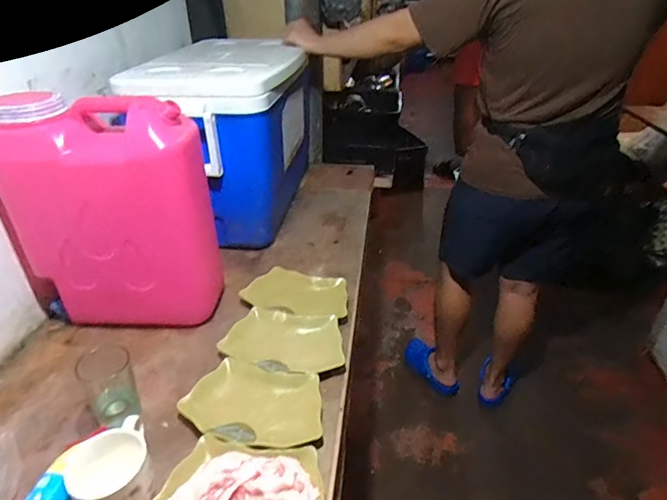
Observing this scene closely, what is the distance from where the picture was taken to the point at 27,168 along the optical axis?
0.714 meters

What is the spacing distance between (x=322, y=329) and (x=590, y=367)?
156.6cm

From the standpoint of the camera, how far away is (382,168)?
1861 mm

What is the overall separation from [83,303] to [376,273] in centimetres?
157.1

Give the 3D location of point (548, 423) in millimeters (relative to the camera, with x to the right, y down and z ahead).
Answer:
(782, 634, 1688)

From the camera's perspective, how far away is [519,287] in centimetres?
137.3

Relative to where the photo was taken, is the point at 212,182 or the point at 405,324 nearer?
the point at 212,182

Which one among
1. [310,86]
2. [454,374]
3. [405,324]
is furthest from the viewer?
[405,324]

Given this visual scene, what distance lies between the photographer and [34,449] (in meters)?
0.690

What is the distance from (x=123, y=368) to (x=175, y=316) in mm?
220

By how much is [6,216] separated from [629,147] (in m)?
2.525

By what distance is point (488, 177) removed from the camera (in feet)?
3.960

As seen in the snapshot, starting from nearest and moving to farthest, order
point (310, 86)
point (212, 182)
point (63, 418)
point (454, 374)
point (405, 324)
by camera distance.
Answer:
point (63, 418) → point (212, 182) → point (310, 86) → point (454, 374) → point (405, 324)

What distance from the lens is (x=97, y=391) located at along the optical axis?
0.662 m

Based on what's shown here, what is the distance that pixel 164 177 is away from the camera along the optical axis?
2.409 feet

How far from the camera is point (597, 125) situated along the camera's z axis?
1.079 meters

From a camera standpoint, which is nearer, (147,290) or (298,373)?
(298,373)

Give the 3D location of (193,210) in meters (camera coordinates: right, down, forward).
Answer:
(-0.243, -0.069, 0.803)

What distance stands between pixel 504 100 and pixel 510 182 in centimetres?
19.5

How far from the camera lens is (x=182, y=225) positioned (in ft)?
2.599

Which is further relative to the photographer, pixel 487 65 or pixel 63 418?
pixel 487 65

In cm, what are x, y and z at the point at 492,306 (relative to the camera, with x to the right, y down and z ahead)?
(50.5, 17.9, 147.5)

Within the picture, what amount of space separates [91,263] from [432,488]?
1233 mm
